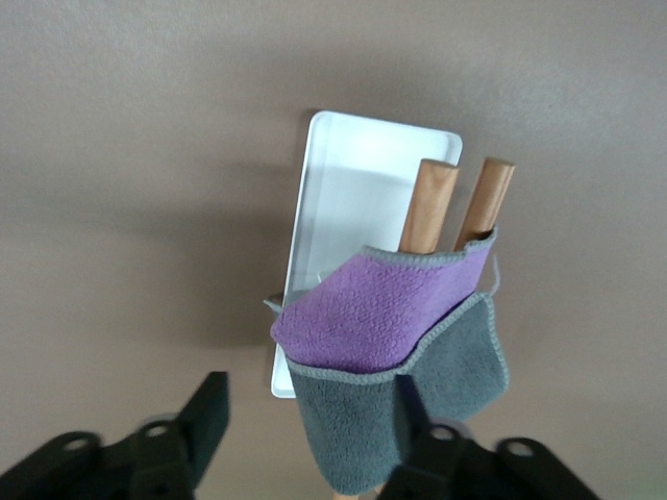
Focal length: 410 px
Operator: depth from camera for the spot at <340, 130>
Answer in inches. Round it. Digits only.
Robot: 10
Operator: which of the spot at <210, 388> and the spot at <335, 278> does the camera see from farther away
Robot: spot at <335, 278>
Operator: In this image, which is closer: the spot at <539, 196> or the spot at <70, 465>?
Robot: spot at <70, 465>
